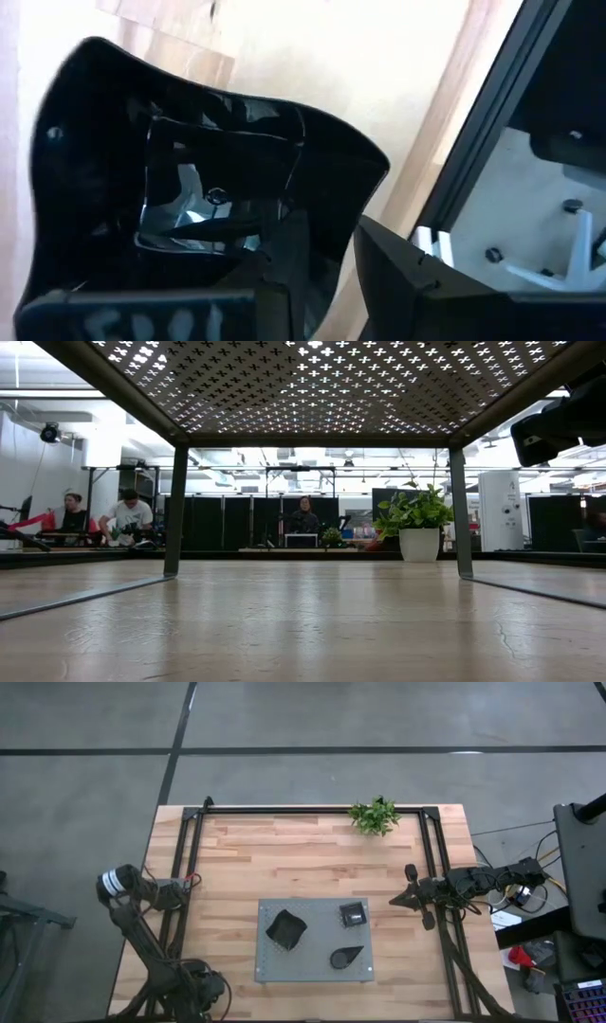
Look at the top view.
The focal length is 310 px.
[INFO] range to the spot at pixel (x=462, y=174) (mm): 151
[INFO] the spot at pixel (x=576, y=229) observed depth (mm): 1412
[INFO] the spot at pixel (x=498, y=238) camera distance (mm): 1326
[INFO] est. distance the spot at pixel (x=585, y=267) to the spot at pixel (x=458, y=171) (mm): 1766
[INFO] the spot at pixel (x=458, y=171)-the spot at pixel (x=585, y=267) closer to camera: spot at pixel (x=458, y=171)
